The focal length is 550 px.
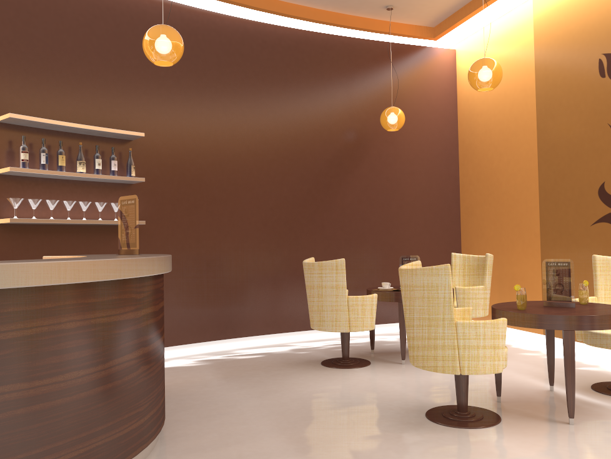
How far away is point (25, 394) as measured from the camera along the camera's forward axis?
7.43 feet

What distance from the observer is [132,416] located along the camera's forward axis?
2.81m

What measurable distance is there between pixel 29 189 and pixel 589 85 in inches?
212

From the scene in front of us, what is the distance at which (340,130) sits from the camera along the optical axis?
7016 millimetres

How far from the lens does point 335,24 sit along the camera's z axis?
6.83 meters

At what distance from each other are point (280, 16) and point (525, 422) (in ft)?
17.0

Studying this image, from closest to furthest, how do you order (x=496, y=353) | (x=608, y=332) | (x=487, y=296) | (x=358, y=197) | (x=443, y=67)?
(x=496, y=353)
(x=608, y=332)
(x=487, y=296)
(x=358, y=197)
(x=443, y=67)

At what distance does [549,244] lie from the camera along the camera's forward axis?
6015 millimetres

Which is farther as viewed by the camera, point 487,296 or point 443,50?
point 443,50

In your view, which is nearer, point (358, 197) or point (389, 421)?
point (389, 421)

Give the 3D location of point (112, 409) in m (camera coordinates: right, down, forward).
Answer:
(-0.92, 0.86, 2.66)

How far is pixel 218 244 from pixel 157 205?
0.82 metres

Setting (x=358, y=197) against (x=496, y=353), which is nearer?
(x=496, y=353)

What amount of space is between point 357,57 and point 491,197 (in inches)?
97.4

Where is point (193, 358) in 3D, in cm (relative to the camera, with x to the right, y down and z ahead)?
(-114, 132, 569)

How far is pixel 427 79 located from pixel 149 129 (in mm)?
3842

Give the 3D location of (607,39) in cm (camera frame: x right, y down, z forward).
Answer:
(287, -181, 527)

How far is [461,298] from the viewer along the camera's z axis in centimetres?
577

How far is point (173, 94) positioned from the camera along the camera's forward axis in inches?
235

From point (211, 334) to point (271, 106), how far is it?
2748 mm

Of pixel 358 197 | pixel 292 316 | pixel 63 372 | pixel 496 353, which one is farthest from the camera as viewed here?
pixel 358 197

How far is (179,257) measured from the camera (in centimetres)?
594

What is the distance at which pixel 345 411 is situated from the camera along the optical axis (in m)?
3.80
